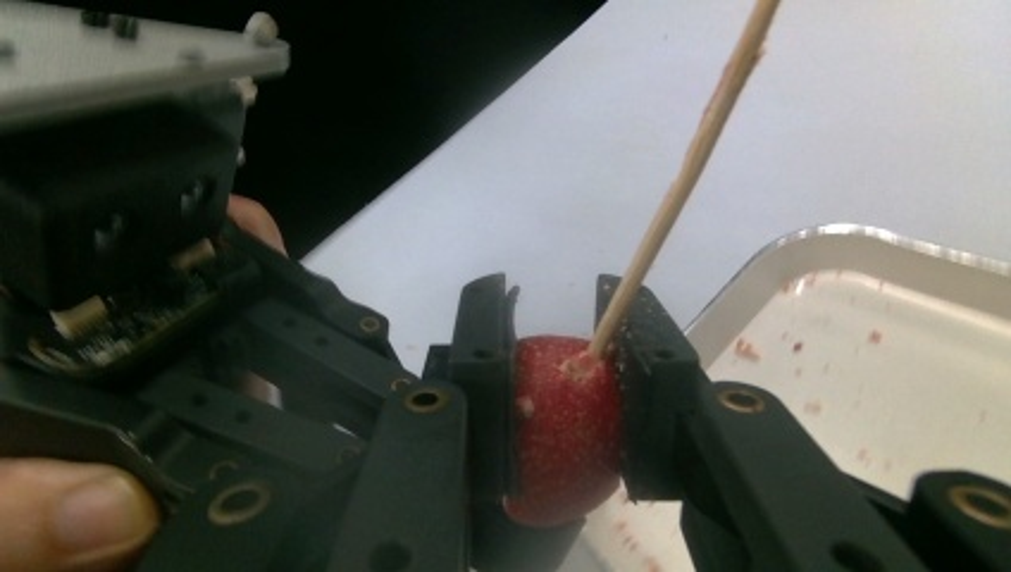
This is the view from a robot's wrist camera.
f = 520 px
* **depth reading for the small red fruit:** 8.3 cm
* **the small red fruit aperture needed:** 1.6 cm
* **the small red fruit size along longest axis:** 2.9 cm
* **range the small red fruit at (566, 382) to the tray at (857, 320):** 15.4 cm
